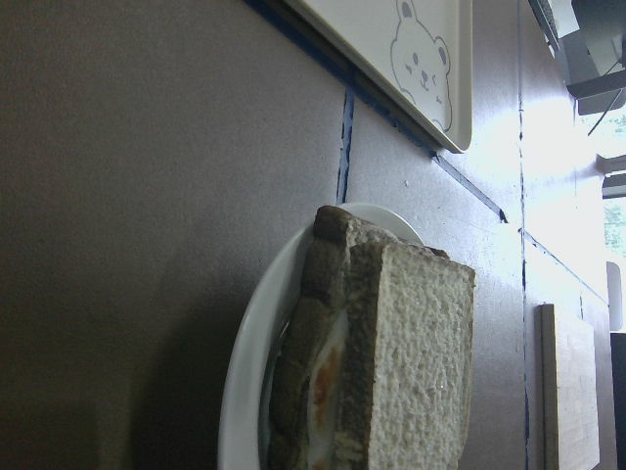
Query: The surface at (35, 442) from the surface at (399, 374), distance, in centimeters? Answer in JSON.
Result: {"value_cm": 12.8}
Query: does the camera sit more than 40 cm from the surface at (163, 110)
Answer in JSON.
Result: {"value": false}
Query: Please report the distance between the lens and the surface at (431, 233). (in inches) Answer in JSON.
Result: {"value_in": 14.4}
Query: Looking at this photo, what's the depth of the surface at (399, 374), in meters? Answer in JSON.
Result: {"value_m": 0.184}
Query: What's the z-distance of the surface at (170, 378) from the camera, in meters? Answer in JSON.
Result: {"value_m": 0.172}
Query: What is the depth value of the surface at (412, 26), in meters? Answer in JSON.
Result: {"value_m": 0.365}
